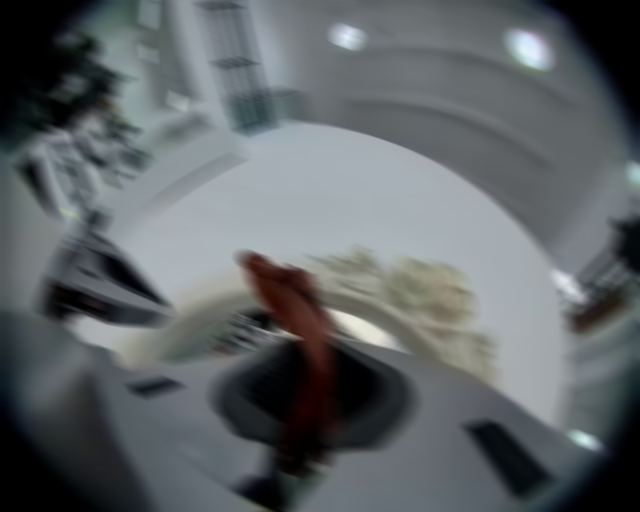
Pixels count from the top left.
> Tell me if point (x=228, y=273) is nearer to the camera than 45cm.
yes
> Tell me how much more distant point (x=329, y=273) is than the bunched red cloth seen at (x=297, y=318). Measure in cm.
Point (x=329, y=273) is farther by 7.8cm.
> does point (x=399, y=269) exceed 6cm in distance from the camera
yes
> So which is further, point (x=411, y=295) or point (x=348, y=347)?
Point (x=411, y=295) is deeper.
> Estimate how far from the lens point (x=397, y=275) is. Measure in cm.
Roughly 14.5cm.
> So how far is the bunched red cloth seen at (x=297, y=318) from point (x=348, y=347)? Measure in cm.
It comes to 3.6cm.
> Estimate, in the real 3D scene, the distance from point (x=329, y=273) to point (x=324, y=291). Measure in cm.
2.1cm
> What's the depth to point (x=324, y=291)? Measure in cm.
16.7cm from the camera.
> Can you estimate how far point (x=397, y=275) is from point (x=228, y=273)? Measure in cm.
Straight line: 21.2cm.
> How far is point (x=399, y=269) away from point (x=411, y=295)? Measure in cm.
Approximately 2.9cm.
